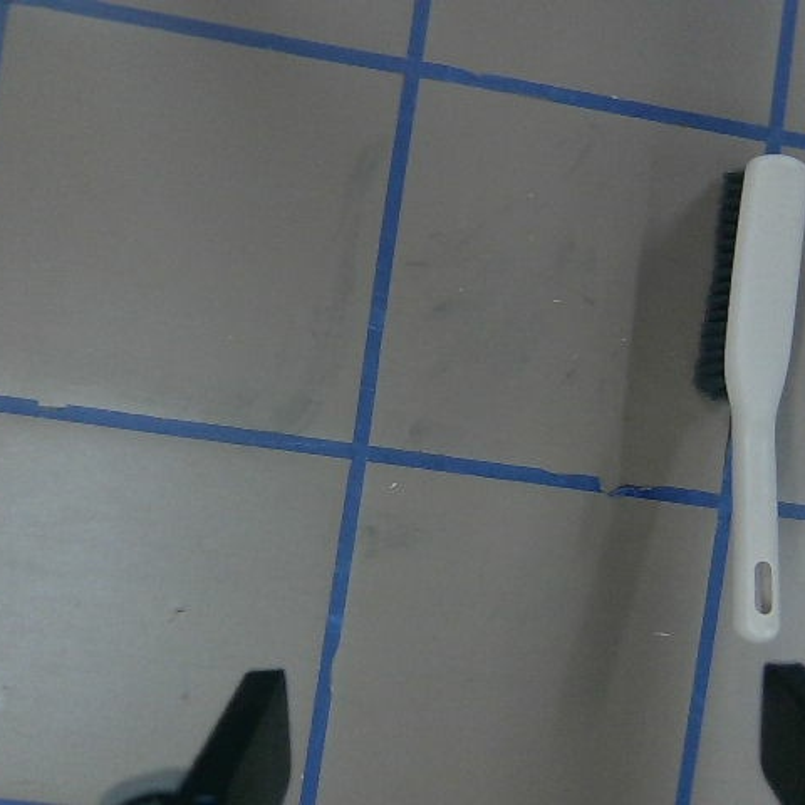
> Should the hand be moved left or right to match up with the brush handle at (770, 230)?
Right
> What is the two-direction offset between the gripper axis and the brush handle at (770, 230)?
Right by 0.172 m, then up by 0.133 m
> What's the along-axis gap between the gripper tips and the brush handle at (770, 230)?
About 0.318 m
